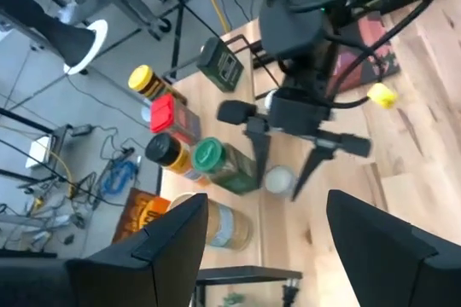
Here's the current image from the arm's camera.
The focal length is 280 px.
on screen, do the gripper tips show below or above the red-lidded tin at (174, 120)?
In the shot, the gripper tips are below the red-lidded tin at (174, 120).
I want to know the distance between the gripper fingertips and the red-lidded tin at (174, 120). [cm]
Close to 36.9 cm.
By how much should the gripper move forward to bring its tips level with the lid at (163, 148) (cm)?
It's 25.4 cm.
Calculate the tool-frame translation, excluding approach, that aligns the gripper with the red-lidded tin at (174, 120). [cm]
Move the gripper 12.8 cm to the left and 4.3 cm down.
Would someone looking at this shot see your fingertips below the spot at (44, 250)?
No.
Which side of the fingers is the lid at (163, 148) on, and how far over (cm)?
Approximately 12.2 cm to the left.
